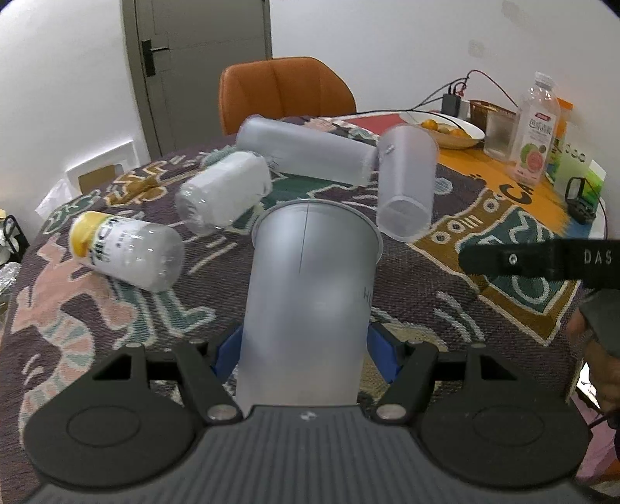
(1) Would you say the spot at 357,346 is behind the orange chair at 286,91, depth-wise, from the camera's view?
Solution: No.
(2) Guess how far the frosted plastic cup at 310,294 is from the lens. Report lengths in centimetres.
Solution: Approximately 12.8 cm.
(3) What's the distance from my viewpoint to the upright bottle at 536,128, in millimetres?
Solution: Approximately 341 mm.
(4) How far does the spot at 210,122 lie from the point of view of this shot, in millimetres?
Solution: Approximately 1558 mm.
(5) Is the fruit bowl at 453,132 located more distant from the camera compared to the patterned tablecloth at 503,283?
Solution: Yes.
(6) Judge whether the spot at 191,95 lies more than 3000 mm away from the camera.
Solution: No.
